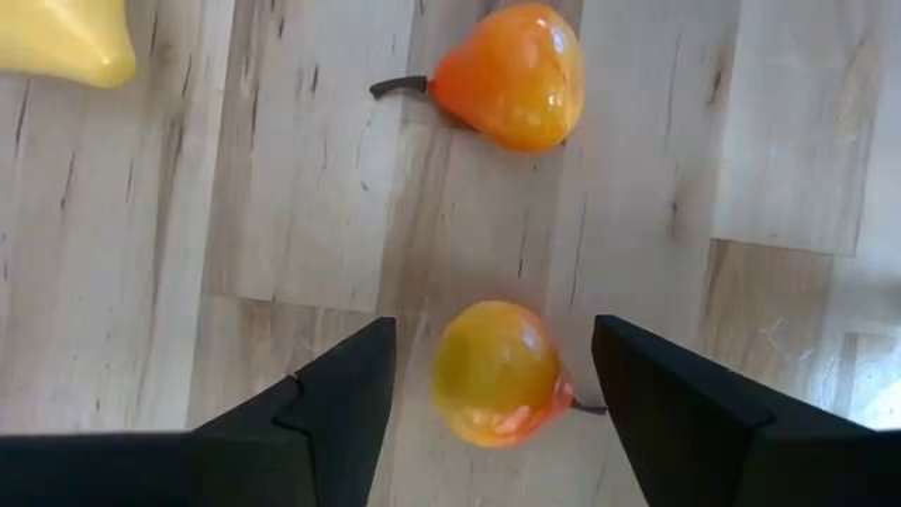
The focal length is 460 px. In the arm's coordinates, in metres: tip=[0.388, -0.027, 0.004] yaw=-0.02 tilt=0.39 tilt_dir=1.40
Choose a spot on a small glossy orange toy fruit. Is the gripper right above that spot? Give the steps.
Small glossy orange toy fruit: at (496, 372)
Where the gripper would land: (504, 329)
Offset right in the picture ≈ -0.004 m
Offset up in the picture ≈ -0.008 m
Picture right, in the arm's axes = (cos(yaw), sin(yaw)) = (cos(-0.02), sin(-0.02)) = (1.000, -0.020)
Picture up, in the arm's axes = (-sin(yaw), cos(yaw)) = (0.020, 1.000)
Move = offset right × picture right + offset up × picture up = -0.004 × (1.000, -0.020) + (-0.008) × (0.020, 1.000) = (-0.004, -0.008) m
New position = tip + move = (0.388, -0.027) + (-0.004, -0.008) = (0.384, -0.035) m
Length of the move = √((-0.004)² + (-0.008)²) = 0.009 m
Lined up (within 0.02 m)? 0.009 < 0.02, so yes
